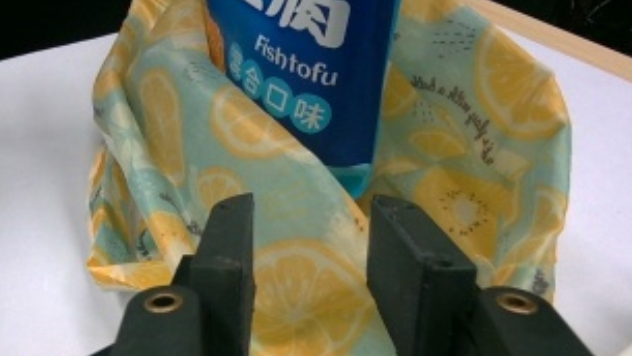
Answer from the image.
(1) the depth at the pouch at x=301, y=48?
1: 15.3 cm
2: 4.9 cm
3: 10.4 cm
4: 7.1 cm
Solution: 1
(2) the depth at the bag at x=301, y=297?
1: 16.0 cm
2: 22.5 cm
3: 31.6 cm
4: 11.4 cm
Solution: 1
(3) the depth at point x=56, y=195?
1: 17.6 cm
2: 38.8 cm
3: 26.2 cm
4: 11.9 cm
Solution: 3
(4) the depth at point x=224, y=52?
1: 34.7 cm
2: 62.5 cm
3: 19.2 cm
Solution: 3
